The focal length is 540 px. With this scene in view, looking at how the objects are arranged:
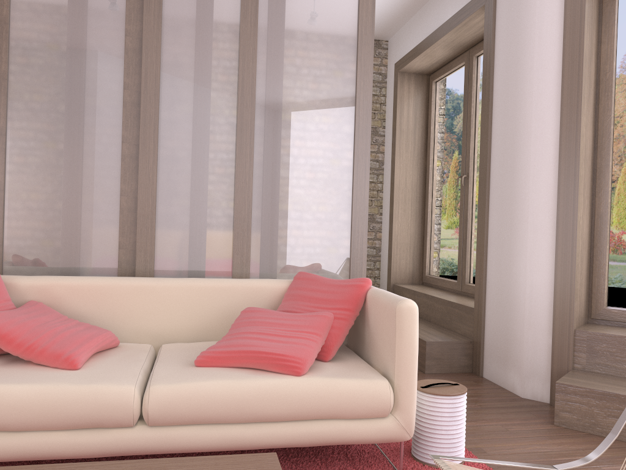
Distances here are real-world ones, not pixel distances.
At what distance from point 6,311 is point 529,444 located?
99.9 inches

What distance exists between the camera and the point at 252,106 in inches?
123

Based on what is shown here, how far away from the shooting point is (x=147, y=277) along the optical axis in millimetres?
2815

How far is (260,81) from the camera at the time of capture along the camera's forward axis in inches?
123

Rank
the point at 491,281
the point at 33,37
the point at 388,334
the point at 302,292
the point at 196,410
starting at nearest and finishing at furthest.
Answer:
the point at 196,410 → the point at 388,334 → the point at 302,292 → the point at 33,37 → the point at 491,281

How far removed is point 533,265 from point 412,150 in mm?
2676

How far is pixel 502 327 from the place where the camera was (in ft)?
12.3

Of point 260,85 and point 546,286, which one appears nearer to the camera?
point 260,85

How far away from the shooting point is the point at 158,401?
2006mm

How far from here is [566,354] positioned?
330 cm

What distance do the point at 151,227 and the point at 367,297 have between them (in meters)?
1.29

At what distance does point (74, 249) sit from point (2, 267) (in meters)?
0.38

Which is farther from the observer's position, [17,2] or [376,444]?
[17,2]

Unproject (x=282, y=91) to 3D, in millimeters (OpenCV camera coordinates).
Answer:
(-180, -835, 3158)

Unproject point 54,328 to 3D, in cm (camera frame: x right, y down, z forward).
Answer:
(-111, 40, 233)

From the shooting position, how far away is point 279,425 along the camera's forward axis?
2.13 metres

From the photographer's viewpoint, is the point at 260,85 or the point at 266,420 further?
the point at 260,85

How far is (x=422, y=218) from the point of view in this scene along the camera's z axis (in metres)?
5.90

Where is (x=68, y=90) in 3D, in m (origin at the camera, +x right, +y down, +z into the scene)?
(-1.36, -0.80, 3.01)

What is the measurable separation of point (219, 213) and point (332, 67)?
1096mm

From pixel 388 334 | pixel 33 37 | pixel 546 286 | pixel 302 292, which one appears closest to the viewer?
pixel 388 334

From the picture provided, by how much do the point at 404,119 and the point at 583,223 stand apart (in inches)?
110

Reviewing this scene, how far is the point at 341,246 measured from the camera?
324 cm
